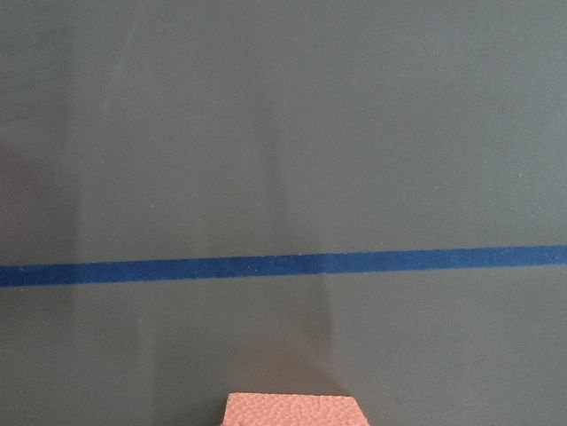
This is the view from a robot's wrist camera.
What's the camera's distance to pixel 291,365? Its depth is about 197 mm.
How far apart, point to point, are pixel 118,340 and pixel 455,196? Just about 178 mm.
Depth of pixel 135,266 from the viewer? Approximately 196 mm.
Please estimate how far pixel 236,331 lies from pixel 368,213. Close to 86 mm.
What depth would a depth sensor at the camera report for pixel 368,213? It's roughly 204 mm from the lens.
